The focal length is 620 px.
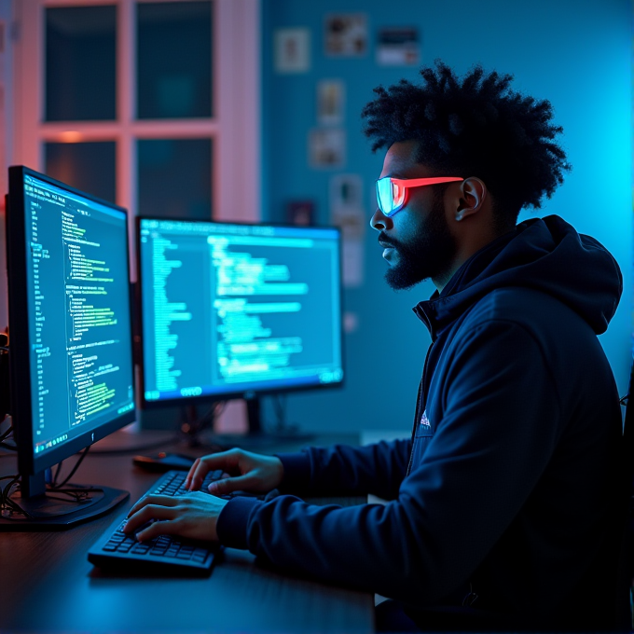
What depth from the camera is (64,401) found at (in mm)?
941

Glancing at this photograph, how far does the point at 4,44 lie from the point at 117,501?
7.59 feet

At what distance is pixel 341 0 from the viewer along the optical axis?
2.62 meters

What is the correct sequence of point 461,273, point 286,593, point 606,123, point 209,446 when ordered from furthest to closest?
point 606,123
point 209,446
point 461,273
point 286,593

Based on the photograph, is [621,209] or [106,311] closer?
[106,311]

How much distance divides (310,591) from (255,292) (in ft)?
3.06

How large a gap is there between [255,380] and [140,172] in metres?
1.65

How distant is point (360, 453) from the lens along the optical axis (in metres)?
1.21

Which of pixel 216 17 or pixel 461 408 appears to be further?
pixel 216 17

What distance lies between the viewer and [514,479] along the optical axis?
2.43 ft

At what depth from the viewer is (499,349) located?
781mm

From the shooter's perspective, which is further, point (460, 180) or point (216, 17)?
point (216, 17)

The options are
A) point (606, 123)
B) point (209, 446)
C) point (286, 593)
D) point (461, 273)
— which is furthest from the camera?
point (606, 123)

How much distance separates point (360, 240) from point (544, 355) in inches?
74.3

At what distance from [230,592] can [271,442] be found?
2.90 ft

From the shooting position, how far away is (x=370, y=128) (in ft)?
4.24

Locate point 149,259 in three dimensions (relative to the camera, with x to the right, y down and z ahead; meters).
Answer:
(-0.38, -0.13, 1.41)

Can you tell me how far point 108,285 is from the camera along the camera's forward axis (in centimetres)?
115

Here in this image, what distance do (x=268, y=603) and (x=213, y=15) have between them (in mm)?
2526

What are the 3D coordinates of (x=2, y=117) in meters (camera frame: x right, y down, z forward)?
(-1.31, -0.83, 2.58)

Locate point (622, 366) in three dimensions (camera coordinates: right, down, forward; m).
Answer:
(1.27, 0.21, 2.59)

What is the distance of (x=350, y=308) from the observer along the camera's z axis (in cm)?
265

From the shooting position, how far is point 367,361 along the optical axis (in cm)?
266
